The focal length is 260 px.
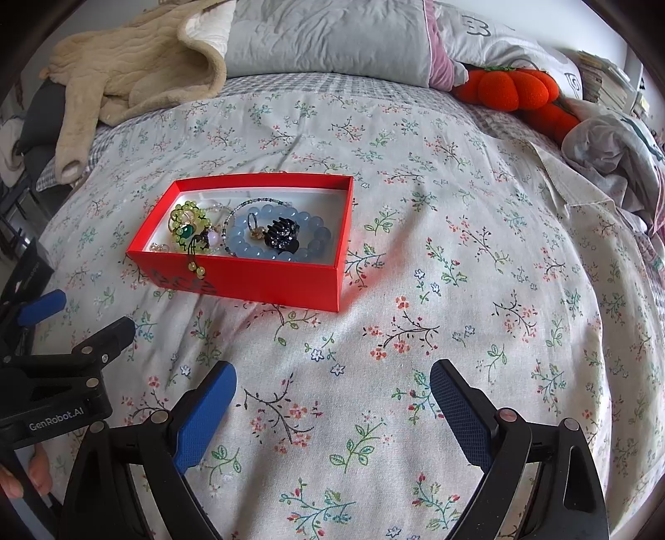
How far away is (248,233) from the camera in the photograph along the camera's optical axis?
184 millimetres

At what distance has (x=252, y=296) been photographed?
188 millimetres

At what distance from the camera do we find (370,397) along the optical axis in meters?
0.161

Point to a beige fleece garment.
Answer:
(124,69)

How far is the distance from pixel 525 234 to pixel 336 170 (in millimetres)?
243

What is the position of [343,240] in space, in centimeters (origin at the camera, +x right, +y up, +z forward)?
(0.6, 3.2, 15.5)

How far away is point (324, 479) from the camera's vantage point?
127 mm

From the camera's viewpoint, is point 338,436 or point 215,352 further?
point 215,352

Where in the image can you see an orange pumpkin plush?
(513, 89)

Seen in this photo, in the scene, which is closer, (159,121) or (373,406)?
(373,406)

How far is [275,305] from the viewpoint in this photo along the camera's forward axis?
0.629 feet

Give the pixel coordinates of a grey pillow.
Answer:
[328, 36]

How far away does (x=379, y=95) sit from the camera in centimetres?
37.9

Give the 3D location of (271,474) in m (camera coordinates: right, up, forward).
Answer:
(-0.038, -0.112, 0.125)

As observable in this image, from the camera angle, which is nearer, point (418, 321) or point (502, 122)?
point (418, 321)

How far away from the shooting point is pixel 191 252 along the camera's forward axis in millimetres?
168

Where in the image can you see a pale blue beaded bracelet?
(309, 245)

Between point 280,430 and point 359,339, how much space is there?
8.5 centimetres

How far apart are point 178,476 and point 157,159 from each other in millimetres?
492

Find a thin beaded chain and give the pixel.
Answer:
(266,200)

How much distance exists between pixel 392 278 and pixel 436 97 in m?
0.579

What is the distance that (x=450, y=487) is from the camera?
12.3cm
